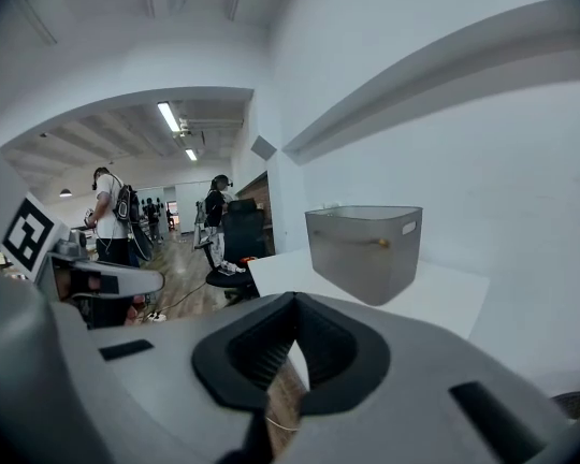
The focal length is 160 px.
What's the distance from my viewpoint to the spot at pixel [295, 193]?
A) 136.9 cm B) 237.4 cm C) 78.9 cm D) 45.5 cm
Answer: A
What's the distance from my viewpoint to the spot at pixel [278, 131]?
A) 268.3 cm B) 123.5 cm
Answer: B
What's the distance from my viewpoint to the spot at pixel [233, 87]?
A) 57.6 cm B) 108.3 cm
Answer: B
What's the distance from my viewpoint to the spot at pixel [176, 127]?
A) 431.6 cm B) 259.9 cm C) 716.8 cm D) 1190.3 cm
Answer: B
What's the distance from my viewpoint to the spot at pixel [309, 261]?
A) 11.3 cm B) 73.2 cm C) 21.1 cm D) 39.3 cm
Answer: B
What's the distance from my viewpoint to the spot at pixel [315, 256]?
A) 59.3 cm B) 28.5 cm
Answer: A
